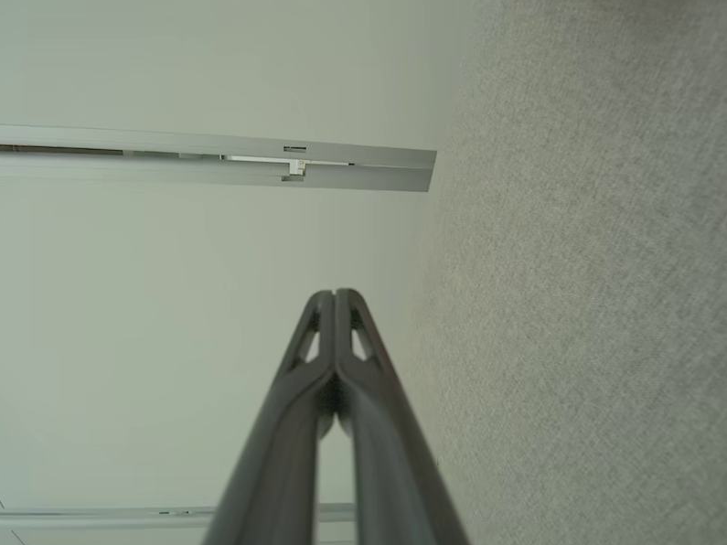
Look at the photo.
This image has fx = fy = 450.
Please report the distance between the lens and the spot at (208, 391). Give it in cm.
98.8 cm or so.
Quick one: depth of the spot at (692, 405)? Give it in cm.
15.5 cm or so.
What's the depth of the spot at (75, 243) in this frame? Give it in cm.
74.4 cm or so.
